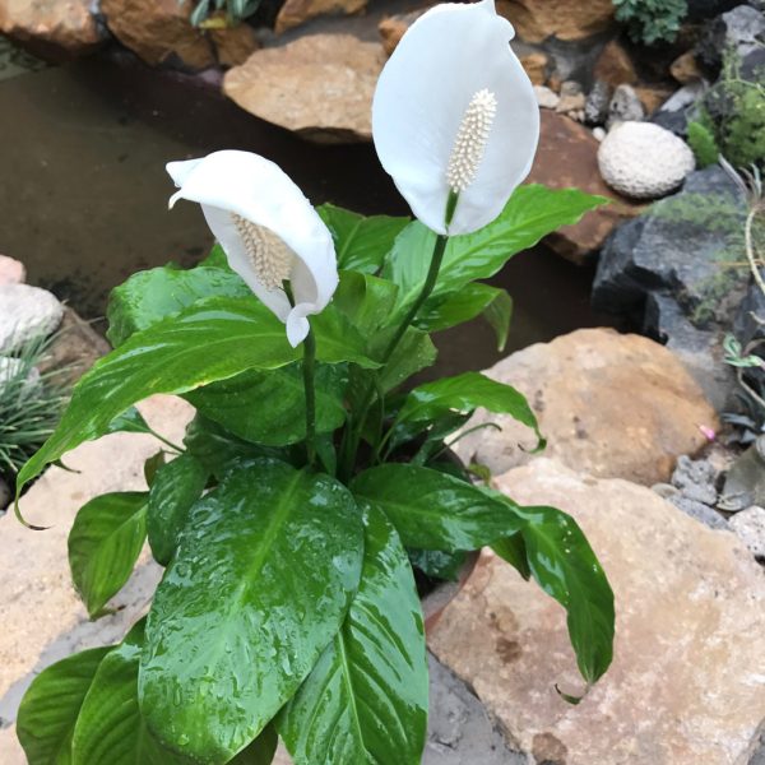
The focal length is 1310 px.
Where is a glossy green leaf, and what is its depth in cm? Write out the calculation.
Location: (188, 365)
Edges: (19, 474), (335, 311)
Size in pixels = √((335 - 19)² + (474 - 311)²) = 356 px
True size ≈ 20.5 cm
Depth = focal length × true size / size in pixels = 1310 × 20.5 / 356 = 75.4 cm
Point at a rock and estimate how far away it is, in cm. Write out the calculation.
Location: (597, 408)
Edges: (474, 416), (709, 406)
Size in pixels = √((709 - 474)² + (416 - 406)²) = 235 px
True size ≈ 27.2 cm
Depth = focal length × true size / size in pixels = 1310 × 27.2 / 235 = 151.6 cm
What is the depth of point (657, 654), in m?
1.098
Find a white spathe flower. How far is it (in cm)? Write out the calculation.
Location: (264, 232)
Edges: (205, 158), (323, 309)
Size in pixels = √((323 - 205)² + (309 - 158)²) = 192 px
True size ≈ 9.1 cm
Depth = focal length × true size / size in pixels = 1310 × 9.1 / 192 = 62.1 cm
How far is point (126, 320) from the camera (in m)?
0.887
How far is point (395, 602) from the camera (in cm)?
83.1
